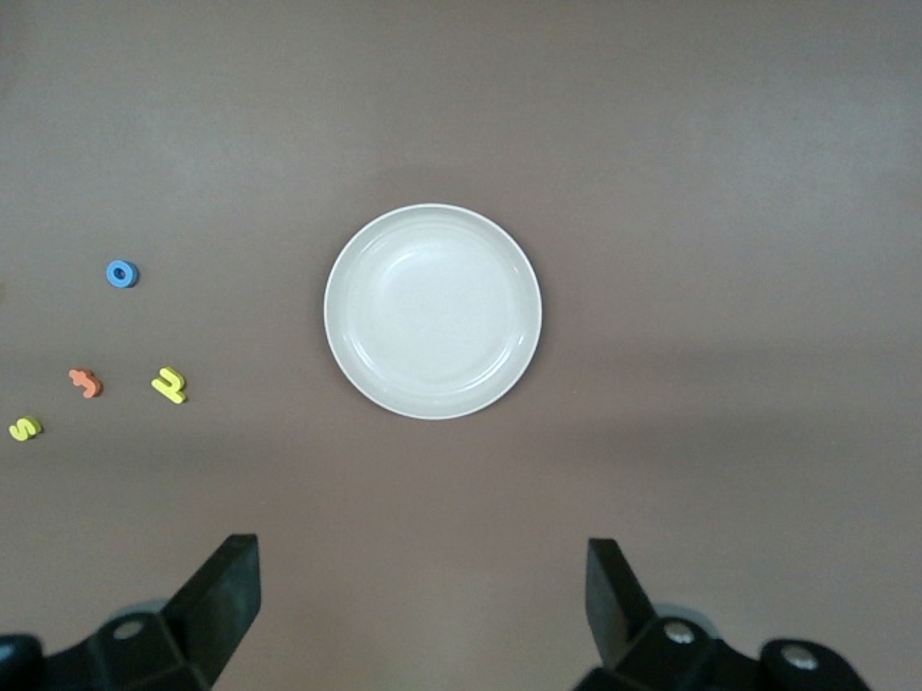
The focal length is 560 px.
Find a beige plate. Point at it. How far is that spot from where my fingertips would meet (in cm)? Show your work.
Where the fingertips would meet: at (427, 550), depth ≈ 16.4 cm
Beige plate: at (432, 310), depth ≈ 52.8 cm
Ahead = object depth - fingertip depth = 52.8 - 16.4 = 36.4 cm
Right of the fingertips ≈ -1.9 cm
Down from the fingertips ≈ -9.5 cm
Total distance = √(ahead² + right² + down²) = √(36.4² + (-1.9)² + (-9.5)²) = 37.7 cm
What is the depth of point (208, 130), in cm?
50.1
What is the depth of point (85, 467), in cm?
56.9
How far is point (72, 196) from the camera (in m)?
0.514
